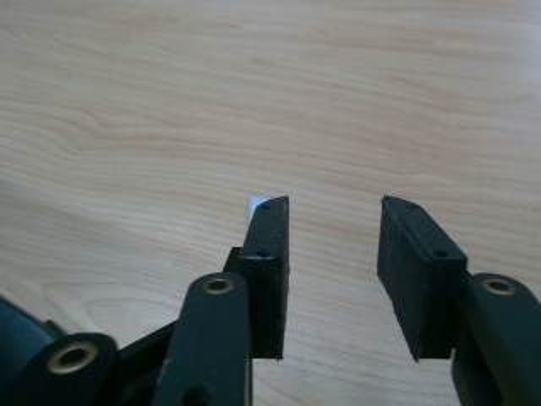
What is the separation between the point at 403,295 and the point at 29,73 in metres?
0.381

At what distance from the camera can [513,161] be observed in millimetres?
203

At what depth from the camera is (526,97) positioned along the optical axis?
0.236 meters

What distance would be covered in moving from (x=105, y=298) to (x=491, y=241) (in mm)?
194

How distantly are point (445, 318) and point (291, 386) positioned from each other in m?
0.096

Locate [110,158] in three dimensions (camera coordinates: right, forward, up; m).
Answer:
(-0.106, 0.254, 0.030)

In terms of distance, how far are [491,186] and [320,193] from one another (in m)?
0.096

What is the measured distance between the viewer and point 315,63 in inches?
11.58

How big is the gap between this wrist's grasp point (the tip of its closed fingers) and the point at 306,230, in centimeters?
8.4

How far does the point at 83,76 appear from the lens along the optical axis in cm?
32.7

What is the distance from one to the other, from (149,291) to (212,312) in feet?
0.440

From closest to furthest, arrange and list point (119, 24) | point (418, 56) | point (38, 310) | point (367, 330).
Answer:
point (367, 330)
point (38, 310)
point (418, 56)
point (119, 24)

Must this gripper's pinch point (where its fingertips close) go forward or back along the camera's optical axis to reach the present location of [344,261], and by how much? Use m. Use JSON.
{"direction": "forward", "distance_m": 0.069}

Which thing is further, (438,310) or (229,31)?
(229,31)

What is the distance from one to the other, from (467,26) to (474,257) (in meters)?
0.233

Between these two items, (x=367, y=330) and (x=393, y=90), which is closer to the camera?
(x=367, y=330)

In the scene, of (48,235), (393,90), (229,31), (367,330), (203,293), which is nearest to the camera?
(203,293)

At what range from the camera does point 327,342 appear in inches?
6.18

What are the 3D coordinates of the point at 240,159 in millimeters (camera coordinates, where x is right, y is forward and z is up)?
(-18, 236, 27)

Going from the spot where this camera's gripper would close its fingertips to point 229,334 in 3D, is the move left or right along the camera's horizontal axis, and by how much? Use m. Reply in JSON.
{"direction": "left", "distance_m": 0.026}

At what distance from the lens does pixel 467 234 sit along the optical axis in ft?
0.586

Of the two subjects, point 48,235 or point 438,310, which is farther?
point 48,235

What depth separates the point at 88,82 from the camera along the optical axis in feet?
1.053

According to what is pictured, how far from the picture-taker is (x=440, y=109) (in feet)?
0.786

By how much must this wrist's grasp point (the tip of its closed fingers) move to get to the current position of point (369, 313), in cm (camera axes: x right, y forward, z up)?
(2.6, 5.1, -4.1)

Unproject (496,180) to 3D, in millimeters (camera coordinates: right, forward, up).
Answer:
(128, 197, 13)

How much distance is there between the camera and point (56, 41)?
1.239ft
